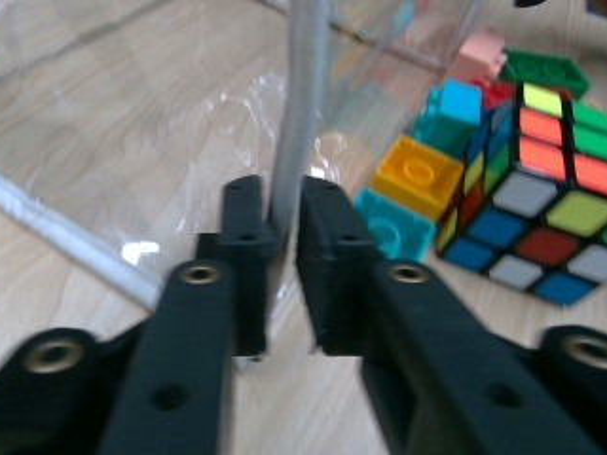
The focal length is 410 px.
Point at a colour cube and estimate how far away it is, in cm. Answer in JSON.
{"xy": [549, 226], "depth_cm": 14.6}
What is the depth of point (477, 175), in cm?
16.6
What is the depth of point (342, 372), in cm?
14.4
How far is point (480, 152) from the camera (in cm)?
17.4
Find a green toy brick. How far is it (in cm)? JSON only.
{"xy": [537, 69], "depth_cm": 25.6}
